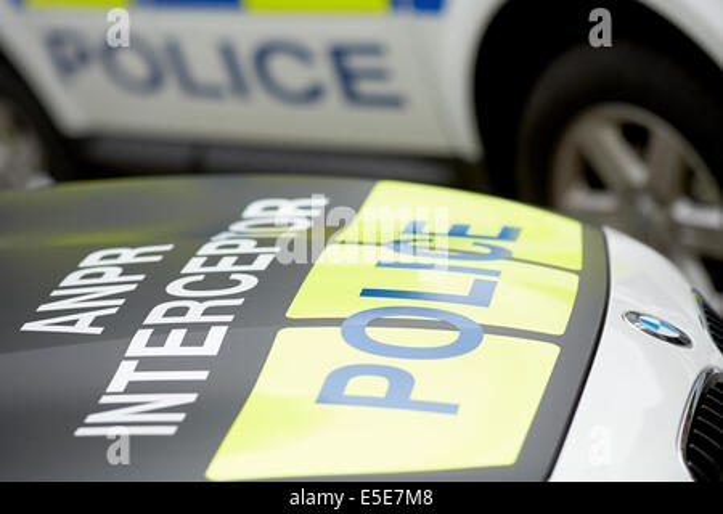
### How much is the distance from the bmw roundel badge located at (657, 328) to the yellow reflective panel located at (383, 431)?
1. 112 cm 2. 70 cm 3. 43 cm
3.

### Which one is closer up, the bmw roundel badge located at (657, 328) or the yellow reflective panel located at (383, 431)?
1. the bmw roundel badge 2. the yellow reflective panel
2.

### Tell me if the point at (691, 386) is nearer to the camera than 90 cm.
1. Yes 2. No
2.

### In three-dimensional space, how far apart are the point at (508, 320) and the point at (304, 342)?
1. 24 cm 2. 49 cm
1.

### What's the straight distance from the point at (288, 397) over to the point at (691, 386)?
1. 87 cm 2. 45 cm
2.

### I want to know how far the point at (304, 342) is from the camera.
1. 92 cm 2. 167 cm
2.

